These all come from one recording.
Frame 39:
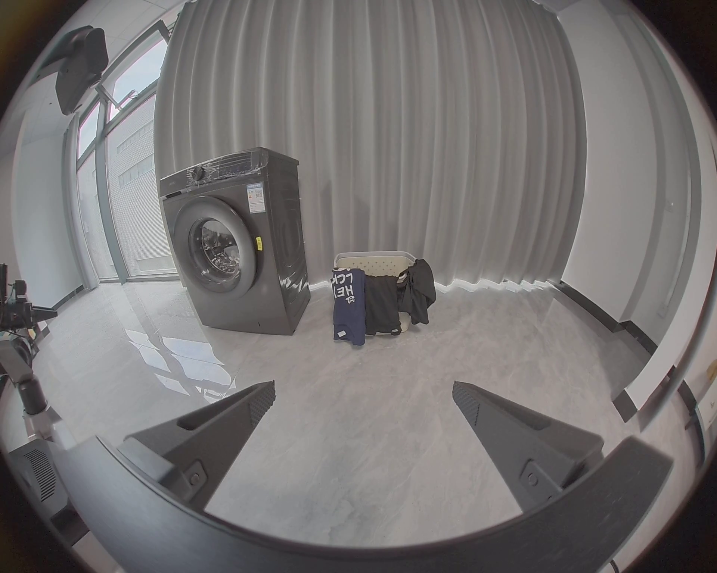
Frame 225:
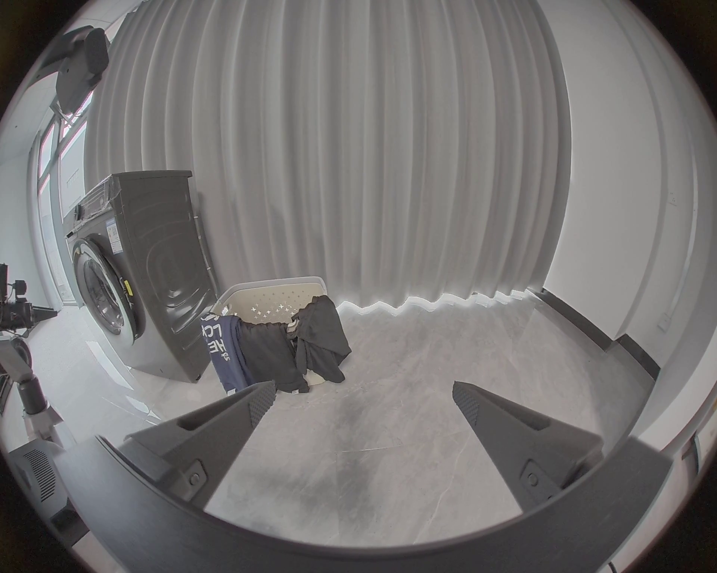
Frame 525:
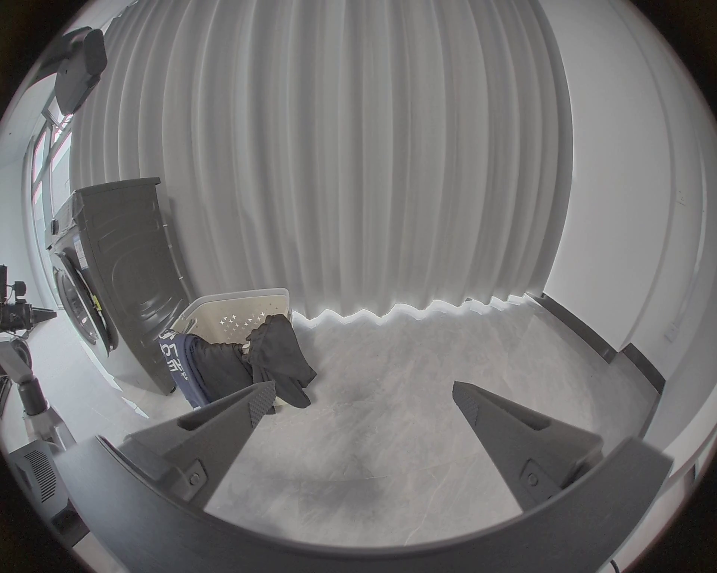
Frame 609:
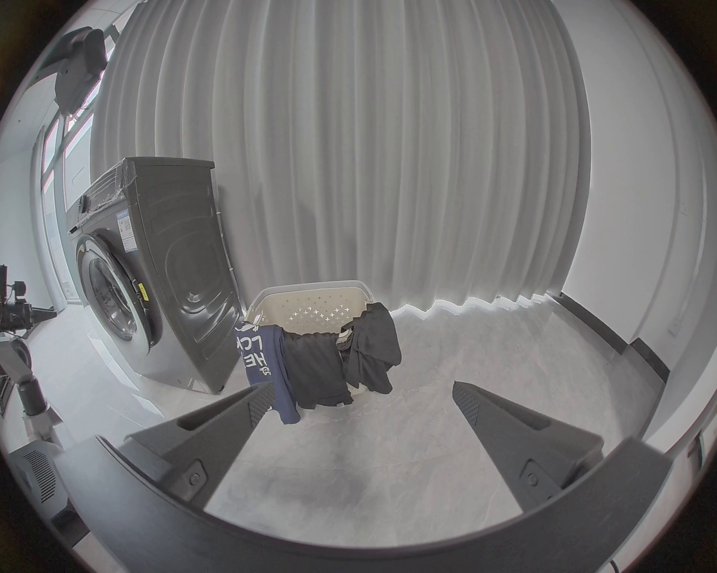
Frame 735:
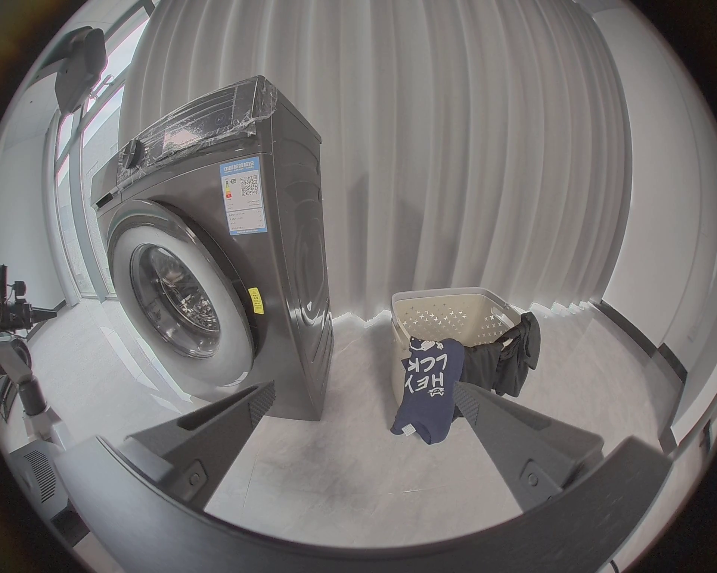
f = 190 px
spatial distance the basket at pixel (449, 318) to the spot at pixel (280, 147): 70.9 cm
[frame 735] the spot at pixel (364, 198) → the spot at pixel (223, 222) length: 58.9 cm
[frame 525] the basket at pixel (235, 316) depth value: 66.8 cm
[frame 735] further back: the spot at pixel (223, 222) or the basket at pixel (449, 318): the basket at pixel (449, 318)
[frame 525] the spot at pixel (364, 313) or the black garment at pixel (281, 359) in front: the black garment at pixel (281, 359)
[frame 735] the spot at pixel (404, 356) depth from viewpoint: 42.5 cm
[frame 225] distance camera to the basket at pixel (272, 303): 76.1 cm
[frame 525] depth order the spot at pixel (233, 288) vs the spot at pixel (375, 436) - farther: the spot at pixel (233, 288)
